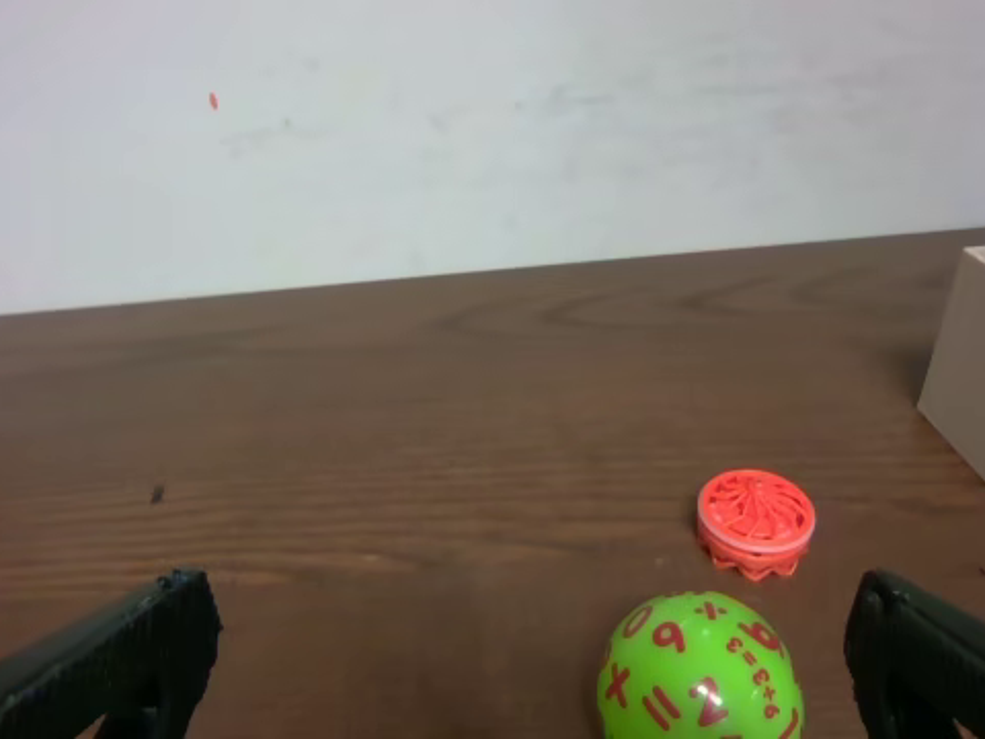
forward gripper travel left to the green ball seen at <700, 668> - 6.8 cm
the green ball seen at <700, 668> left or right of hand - right
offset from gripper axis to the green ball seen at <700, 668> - 5.4 cm to the right and 9.5 cm down
